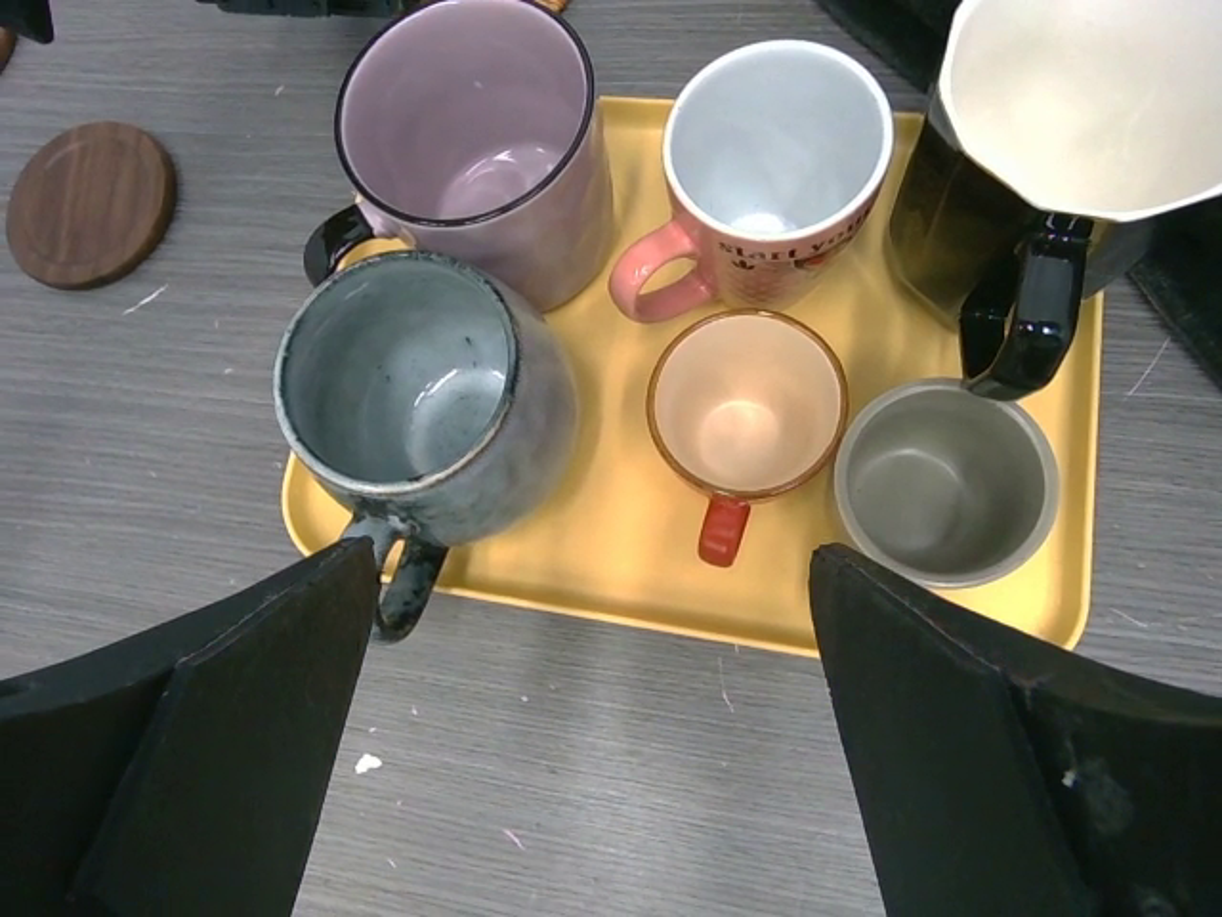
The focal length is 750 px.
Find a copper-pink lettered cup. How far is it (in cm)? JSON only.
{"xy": [778, 138], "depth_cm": 26.3}
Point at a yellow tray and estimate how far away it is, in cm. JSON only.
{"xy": [604, 553], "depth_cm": 29.5}
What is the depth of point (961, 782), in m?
0.087
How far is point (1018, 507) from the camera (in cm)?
24.0
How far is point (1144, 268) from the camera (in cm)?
27.9
